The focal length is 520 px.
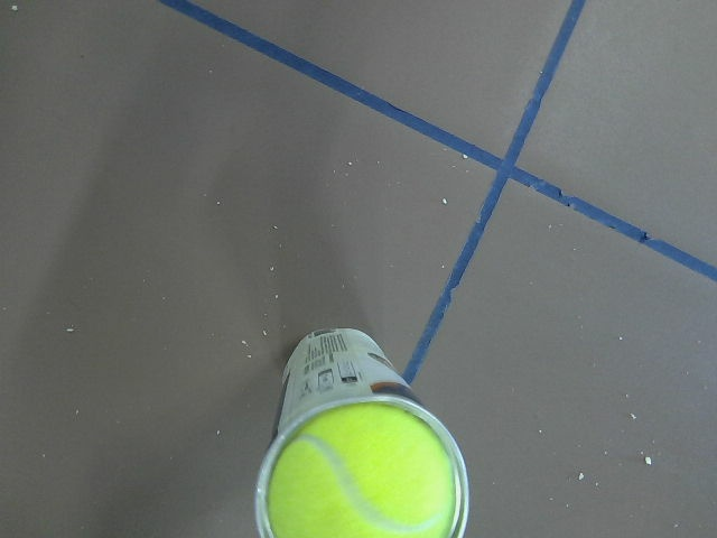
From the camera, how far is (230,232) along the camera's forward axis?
1.269 feet

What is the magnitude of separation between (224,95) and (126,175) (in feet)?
0.30

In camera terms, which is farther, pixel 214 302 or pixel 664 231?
pixel 664 231

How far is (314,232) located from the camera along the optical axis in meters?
0.39

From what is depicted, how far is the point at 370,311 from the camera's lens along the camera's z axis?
15.61 inches

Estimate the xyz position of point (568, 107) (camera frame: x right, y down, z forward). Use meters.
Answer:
(0.163, -0.128, 0.404)

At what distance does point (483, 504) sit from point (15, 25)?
0.50 m

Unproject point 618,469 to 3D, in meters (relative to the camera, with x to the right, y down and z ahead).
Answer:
(0.209, 0.159, 0.416)

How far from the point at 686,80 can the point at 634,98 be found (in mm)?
46

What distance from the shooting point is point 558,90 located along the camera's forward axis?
403 mm

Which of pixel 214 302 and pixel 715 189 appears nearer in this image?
pixel 214 302

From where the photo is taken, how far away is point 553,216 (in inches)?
15.98

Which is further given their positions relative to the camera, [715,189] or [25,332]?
[715,189]

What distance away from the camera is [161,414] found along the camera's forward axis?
1.268ft

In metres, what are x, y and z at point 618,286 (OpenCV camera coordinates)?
(0.206, 0.012, 0.412)

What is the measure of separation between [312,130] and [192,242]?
0.12m

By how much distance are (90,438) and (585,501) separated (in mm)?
385

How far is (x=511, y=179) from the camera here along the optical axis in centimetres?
40.2

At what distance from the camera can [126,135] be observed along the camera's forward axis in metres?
0.38

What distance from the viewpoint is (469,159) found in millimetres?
399

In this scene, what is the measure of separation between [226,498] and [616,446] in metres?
0.31
